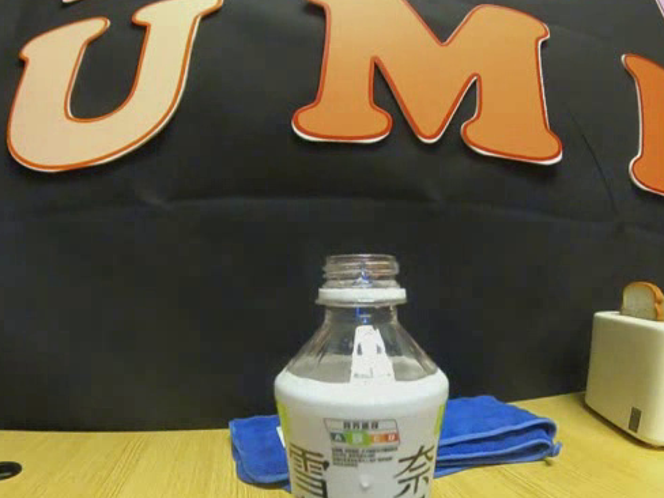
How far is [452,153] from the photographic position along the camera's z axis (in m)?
0.56

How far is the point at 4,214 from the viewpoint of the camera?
0.46 metres

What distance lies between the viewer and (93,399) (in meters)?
0.47

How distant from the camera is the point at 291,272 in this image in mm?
521

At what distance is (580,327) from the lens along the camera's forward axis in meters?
0.56

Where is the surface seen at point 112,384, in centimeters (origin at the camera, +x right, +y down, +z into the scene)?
(-27.9, 17.6, 47.1)

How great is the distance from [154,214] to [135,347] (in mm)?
184

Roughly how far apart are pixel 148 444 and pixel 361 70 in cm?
60.4

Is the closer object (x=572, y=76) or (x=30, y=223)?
(x=30, y=223)

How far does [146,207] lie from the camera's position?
496 millimetres

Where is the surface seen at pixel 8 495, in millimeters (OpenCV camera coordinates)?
(-323, 238, 267)

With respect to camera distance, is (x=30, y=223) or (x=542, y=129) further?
(x=542, y=129)

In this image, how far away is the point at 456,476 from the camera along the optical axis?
346 mm

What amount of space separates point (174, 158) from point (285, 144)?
135 millimetres

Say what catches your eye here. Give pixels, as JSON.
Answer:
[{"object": "clear labelled water bottle", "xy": [362, 493]}]

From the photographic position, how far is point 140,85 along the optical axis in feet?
1.67

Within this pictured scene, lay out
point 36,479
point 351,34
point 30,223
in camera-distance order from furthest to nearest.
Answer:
point 351,34 → point 30,223 → point 36,479

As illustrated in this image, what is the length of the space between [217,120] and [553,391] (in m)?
0.64
